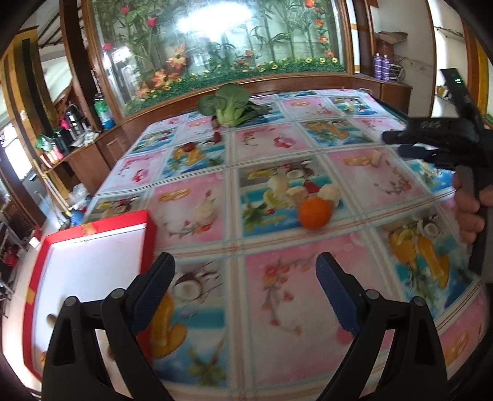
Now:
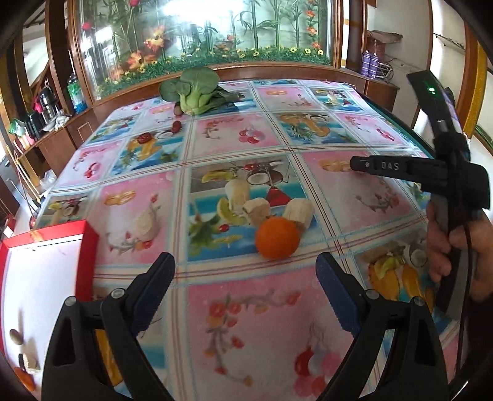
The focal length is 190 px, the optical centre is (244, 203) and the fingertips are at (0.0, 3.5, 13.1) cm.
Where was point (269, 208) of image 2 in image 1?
[306, 194]
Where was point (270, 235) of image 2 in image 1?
[310, 209]
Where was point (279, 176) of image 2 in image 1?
[311, 172]
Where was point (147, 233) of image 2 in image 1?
[206, 218]
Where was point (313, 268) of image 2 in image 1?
[343, 237]
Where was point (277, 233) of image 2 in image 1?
[315, 209]
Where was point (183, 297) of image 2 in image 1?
[242, 264]
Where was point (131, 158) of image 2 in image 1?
[179, 164]
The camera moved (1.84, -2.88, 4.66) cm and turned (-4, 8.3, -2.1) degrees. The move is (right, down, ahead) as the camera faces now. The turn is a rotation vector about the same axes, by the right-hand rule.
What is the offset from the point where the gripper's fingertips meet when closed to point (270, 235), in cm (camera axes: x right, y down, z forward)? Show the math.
Match in image 1: (310, 209)
Lens distortion: small
Without the rotation = (310, 209) rotated by (4, -8.3, 2.1) degrees = (280, 198)
Shift in y = 198 - 235 = -37 px
Pixels from centre = 198 - 203 = -5 px
Depth = (focal length * move down - pixels from centre * move ahead) / shift = (190 * (-2.88) - (-5) * 4.66) / (-37) = (-547.2 - (-23.3)) / (-37) = -523.9 / (-37) = 14.2 cm
Right of the camera = (x - centre x) * depth / focal length = (270 - 244) * 14.2 / 190 = 1.9 cm
Down from the camera = (y - centre y) * depth / focal length = (235 - 203) * 14.2 / 190 = 2.4 cm
From the fingertips = (right, down, depth) - fingertips = (1.9, 2.4, 14.2) - (0.0, 3.5, 13.1) = (1.9, -1.1, 1.1) cm
Between the fingers? maybe
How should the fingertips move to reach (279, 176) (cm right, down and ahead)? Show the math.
Match in image 1: (311, 172)
Lens distortion: too large to triangulate
Depth: about 21.6 cm
Right of the camera = (x - centre x) * depth / focal length = (279 - 244) * 21.6 / 190 = 4.0 cm
Down from the camera = (y - centre y) * depth / focal length = (176 - 203) * 21.6 / 190 = -3.1 cm
From the fingertips = (right, down, depth) - fingertips = (4.0, -3.1, 21.6) - (0.0, 3.5, 13.1) = (4.0, -6.6, 8.5) cm
Between the fingers? no
